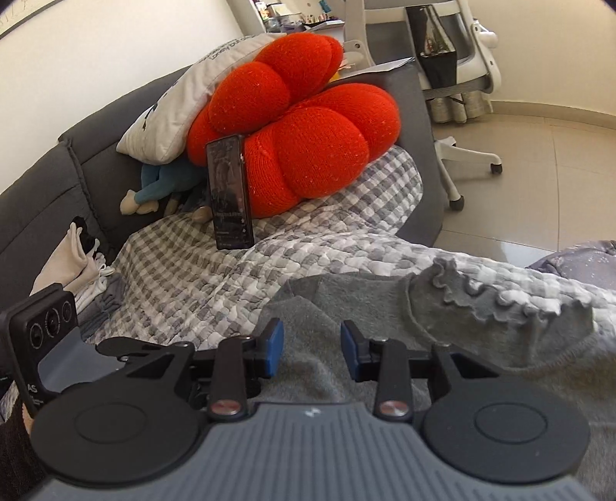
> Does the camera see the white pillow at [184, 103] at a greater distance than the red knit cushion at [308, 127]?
yes
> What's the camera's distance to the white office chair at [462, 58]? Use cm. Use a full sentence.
Along the camera's viewing axis, the white office chair at [462, 58] is 62.8 cm out.
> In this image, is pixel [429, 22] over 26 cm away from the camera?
yes
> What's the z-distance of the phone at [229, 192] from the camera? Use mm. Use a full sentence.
The distance between the lens and the phone at [229, 192] is 381 mm.
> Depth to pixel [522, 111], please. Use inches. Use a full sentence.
Pixel [522, 111] sits 50.3 in from the camera.
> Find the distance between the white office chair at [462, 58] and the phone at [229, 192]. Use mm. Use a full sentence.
Going straight from the white office chair at [462, 58] to the phone at [229, 192] covers 814 mm.
